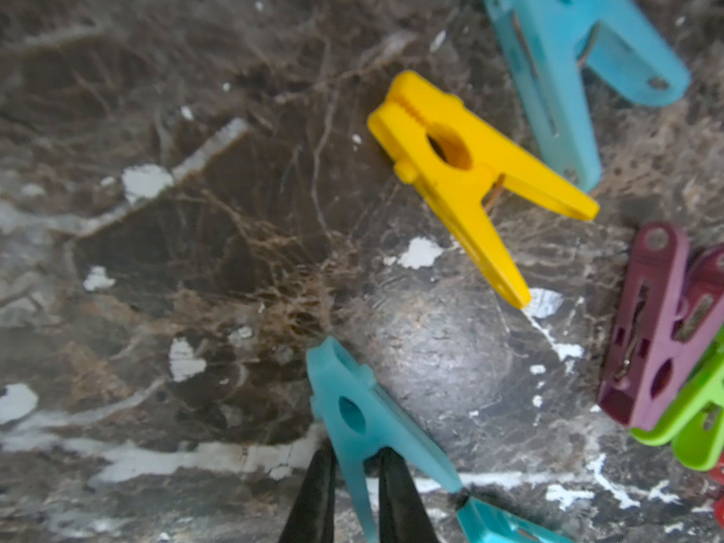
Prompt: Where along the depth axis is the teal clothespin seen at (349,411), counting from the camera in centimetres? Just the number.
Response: 8.0

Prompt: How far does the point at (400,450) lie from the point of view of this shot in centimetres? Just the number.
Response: 8.4

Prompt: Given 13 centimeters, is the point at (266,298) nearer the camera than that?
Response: yes

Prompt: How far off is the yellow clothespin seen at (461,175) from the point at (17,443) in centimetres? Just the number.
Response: 11.7

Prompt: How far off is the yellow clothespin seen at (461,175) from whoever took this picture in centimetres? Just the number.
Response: 7.0

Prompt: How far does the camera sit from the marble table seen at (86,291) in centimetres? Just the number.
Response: 7.3

